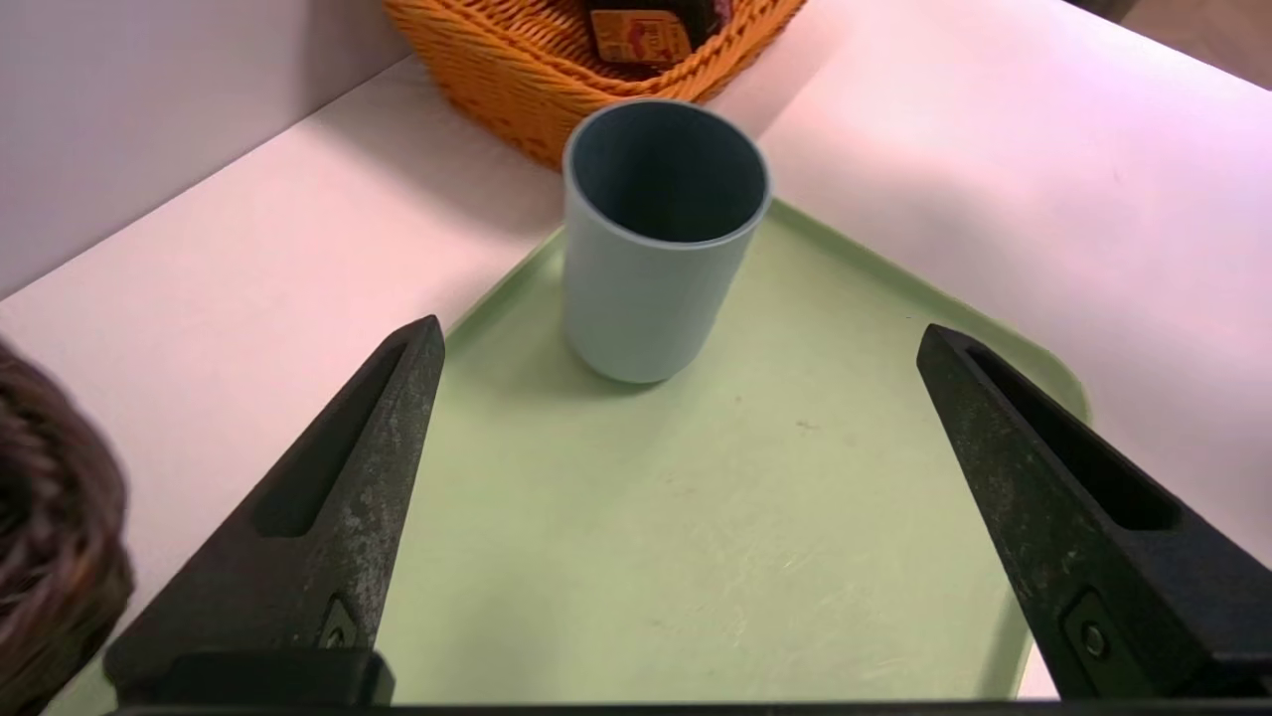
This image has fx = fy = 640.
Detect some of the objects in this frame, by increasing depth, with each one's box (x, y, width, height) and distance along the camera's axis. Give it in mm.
brown wicker basket: [0, 343, 132, 373], 141 mm
gray cup: [563, 99, 208, 284], 268 mm
green tray: [377, 203, 709, 500], 270 mm
orange wicker basket: [384, 0, 421, 169], 271 mm

